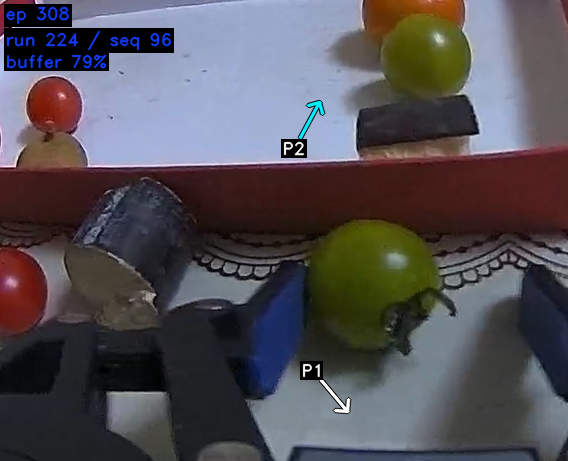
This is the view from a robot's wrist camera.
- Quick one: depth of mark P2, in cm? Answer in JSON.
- {"value_cm": 25.3}
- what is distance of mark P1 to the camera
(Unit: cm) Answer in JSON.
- {"value_cm": 15.5}
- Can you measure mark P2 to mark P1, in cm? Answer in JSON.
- {"value_cm": 13.8}
